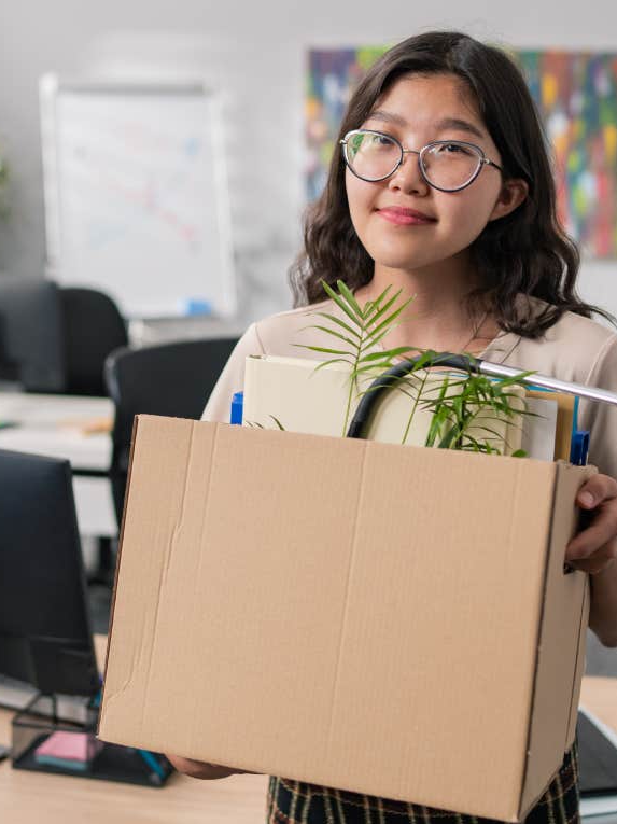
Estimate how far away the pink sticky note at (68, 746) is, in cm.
158.3
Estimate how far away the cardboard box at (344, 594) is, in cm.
88.3
